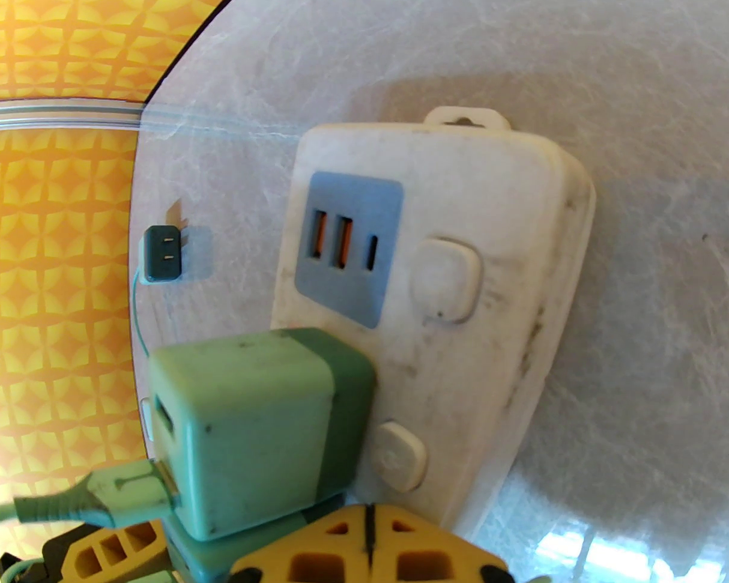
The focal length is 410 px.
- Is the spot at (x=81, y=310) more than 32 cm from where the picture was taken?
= Yes.
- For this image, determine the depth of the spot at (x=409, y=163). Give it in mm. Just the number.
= 78
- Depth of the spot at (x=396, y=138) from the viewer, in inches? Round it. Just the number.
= 3
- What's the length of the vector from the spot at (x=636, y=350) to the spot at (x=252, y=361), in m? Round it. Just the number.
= 0.08
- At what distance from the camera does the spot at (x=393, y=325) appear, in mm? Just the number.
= 83
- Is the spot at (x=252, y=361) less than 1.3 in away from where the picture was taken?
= No.
